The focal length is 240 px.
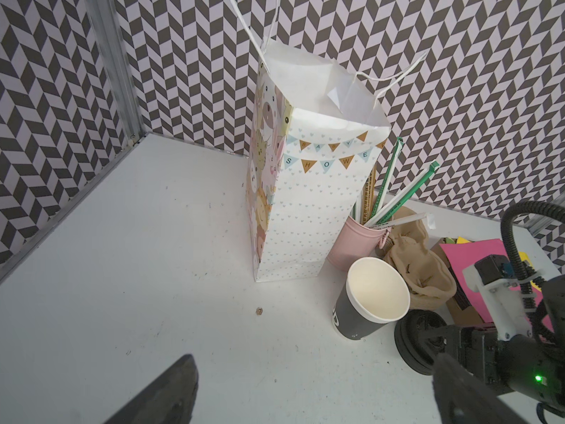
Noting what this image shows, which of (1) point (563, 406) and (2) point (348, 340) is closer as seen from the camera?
(1) point (563, 406)

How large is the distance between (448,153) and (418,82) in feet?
0.671

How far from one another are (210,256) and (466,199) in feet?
2.436

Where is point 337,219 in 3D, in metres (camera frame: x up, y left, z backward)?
(-0.012, -0.079, -0.324)

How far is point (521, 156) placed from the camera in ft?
1.887

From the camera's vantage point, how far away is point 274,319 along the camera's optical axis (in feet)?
1.171

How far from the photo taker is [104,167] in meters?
0.591

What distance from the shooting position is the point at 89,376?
0.929ft

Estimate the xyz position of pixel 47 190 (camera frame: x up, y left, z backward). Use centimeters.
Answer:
(3.1, 40.6, -46.7)

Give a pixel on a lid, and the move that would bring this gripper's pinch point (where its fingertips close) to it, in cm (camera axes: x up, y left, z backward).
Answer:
[419, 345], offset (-13.6, -20.3, -24.3)

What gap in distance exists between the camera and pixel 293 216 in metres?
0.305

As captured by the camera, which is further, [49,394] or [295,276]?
[295,276]

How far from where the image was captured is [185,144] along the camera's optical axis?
2.056ft

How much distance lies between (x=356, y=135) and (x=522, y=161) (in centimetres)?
67.3

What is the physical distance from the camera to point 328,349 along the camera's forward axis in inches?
13.24

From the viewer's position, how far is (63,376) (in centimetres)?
28.1

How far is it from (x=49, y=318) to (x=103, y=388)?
11.6cm

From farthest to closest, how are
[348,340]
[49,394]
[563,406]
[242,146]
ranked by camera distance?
[242,146]
[348,340]
[49,394]
[563,406]
